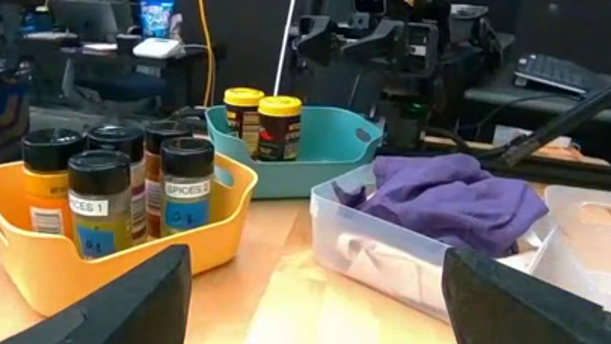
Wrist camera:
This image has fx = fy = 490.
- What depth does the camera see the surface at (284, 331) at (mm)?
= 355
- How do the surface at (71, 159) and the surface at (396, 285) compare, which is closer to the camera?
= surface at (71, 159)
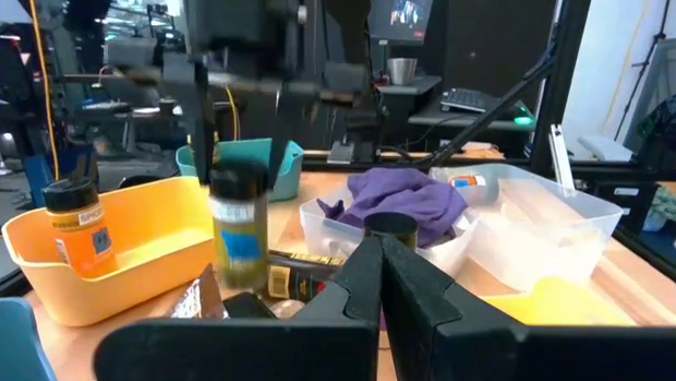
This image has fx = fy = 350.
- What depth does the camera see the surface at (20, 168) at (mm)?
= 3265
- How do the surface at (496, 74) and the surface at (141, 106) compare, which is closer to the camera?
= surface at (141, 106)
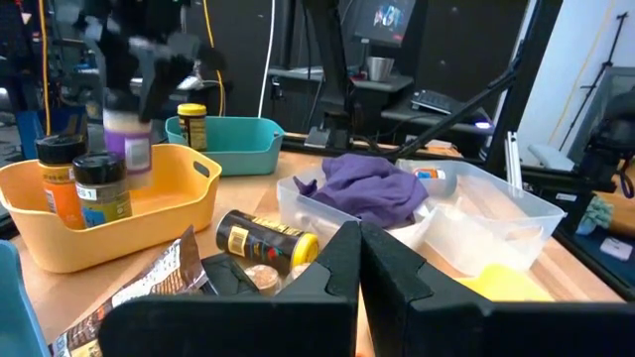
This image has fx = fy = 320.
- What depth does the camera see the surface at (529, 54) at (mm)?
= 630
- How do the surface at (122, 215) and the surface at (344, 150) compare, which is closer to the camera?
= surface at (122, 215)
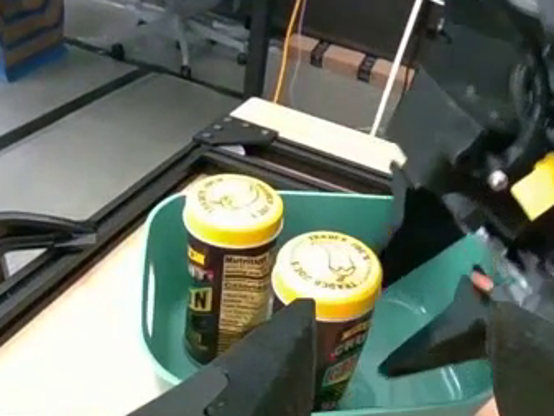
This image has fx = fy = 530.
- What depth does the camera see the surface at (273, 405) at (mm)?
= 69
- How do the surface at (191, 117) and the surface at (71, 198) compare, which is closer to the camera?
= surface at (71, 198)
